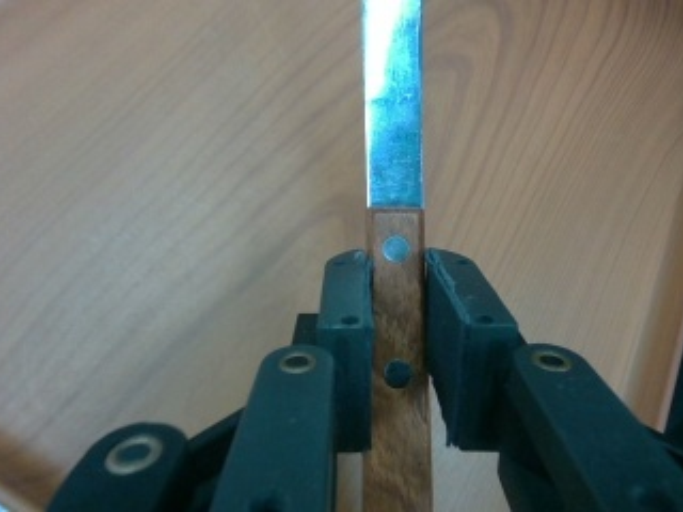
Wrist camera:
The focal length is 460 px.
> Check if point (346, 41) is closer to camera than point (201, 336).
No
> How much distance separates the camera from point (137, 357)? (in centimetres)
Close to 12.5 cm.
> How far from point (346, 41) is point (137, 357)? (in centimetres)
I'd say 13.9 cm.
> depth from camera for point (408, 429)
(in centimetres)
8.8 cm, roughly.
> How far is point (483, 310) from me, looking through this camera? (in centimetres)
That's 7.7 cm.
